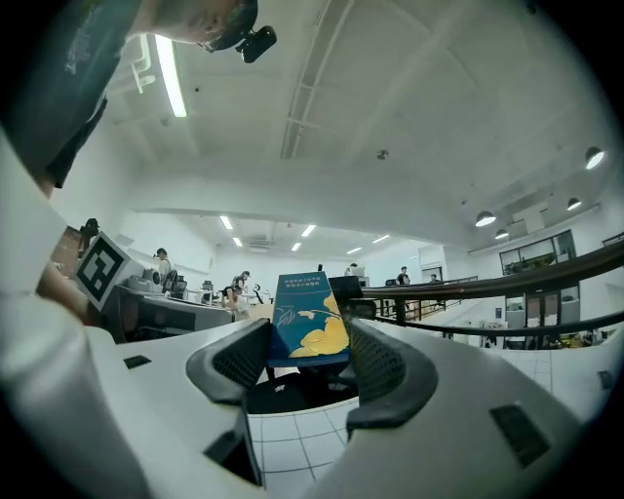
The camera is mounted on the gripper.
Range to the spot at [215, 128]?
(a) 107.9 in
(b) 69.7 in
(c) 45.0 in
b

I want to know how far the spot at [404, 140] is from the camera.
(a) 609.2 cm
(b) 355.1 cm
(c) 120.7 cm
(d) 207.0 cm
d

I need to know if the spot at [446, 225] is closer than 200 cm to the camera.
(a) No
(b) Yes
a

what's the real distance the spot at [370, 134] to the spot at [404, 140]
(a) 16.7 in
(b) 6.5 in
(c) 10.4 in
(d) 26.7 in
d

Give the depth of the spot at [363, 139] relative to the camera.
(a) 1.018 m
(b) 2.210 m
b

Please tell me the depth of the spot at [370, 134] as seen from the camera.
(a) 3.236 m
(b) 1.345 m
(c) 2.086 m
c

